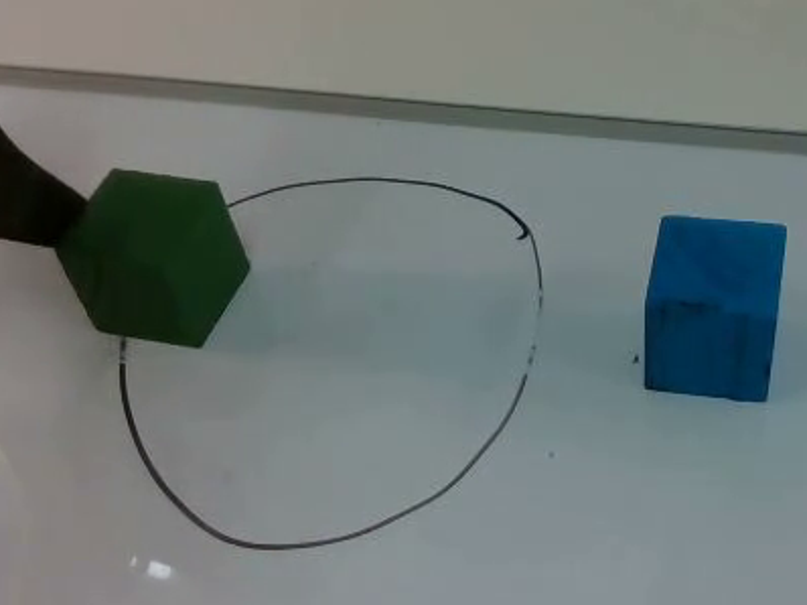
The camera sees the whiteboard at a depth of 16.9 inches.
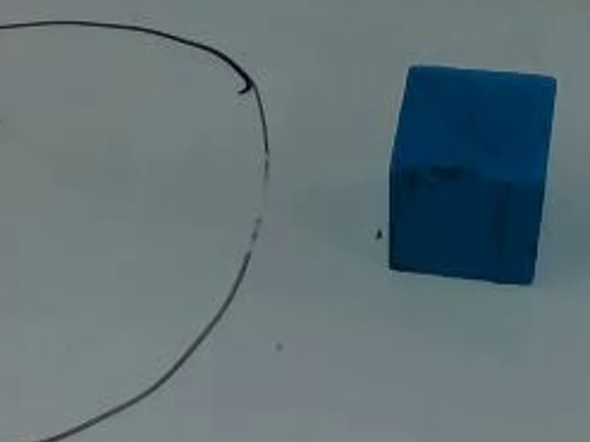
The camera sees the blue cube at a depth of 17.8 inches.
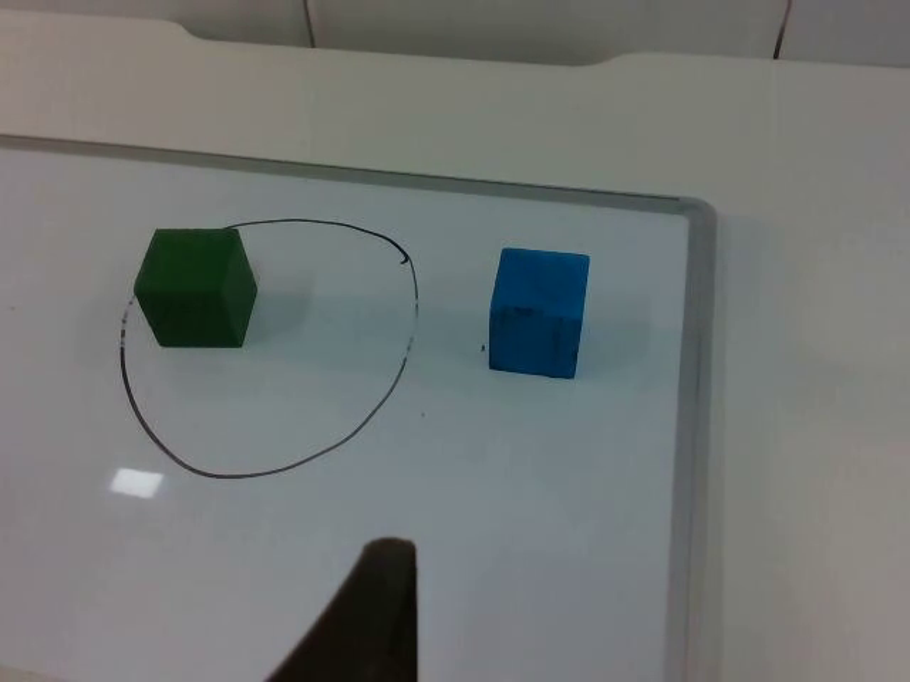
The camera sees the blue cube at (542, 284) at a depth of 17.8 inches.
